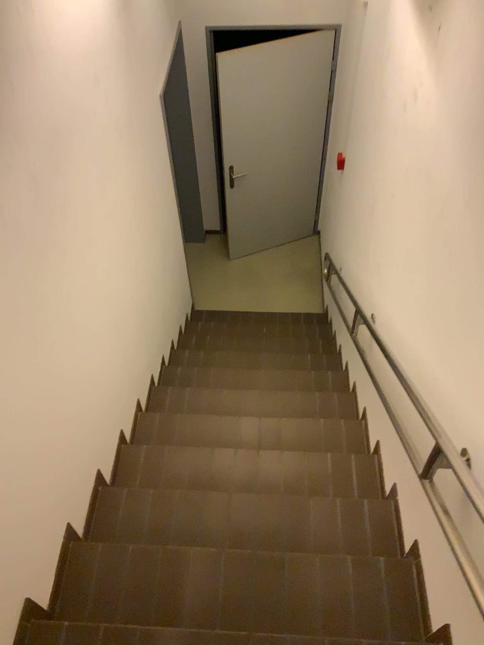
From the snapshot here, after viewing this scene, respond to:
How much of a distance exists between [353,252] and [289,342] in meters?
0.94

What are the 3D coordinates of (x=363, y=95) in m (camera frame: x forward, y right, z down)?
(3.01, 0.69, -1.24)

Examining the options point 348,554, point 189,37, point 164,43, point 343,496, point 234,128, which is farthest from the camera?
point 234,128

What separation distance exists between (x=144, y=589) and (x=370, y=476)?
3.66ft

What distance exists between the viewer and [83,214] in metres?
1.93

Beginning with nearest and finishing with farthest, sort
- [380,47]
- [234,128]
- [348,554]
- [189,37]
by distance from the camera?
1. [348,554]
2. [380,47]
3. [189,37]
4. [234,128]

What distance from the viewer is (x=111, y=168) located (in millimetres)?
2268

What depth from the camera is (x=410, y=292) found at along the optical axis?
6.27 feet

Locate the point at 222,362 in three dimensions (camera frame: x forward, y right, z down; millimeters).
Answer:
(3604, -129, 317)

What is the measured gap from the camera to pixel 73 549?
1.83 metres

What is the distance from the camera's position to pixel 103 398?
2.22 meters

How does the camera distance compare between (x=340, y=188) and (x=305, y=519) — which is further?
(x=340, y=188)

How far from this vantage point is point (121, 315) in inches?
97.2

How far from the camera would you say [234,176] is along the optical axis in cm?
455

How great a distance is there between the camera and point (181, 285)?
4.27 m

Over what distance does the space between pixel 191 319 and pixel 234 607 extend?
9.74 feet

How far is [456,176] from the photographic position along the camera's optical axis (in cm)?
147

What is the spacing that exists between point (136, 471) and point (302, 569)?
34.7 inches

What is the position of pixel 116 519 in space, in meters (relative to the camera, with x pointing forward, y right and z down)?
(2.05, -0.48, 0.78)

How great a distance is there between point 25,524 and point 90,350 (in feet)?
2.33

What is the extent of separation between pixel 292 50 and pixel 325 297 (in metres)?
1.96

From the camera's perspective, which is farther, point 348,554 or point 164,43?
point 164,43

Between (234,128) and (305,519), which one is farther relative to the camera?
(234,128)
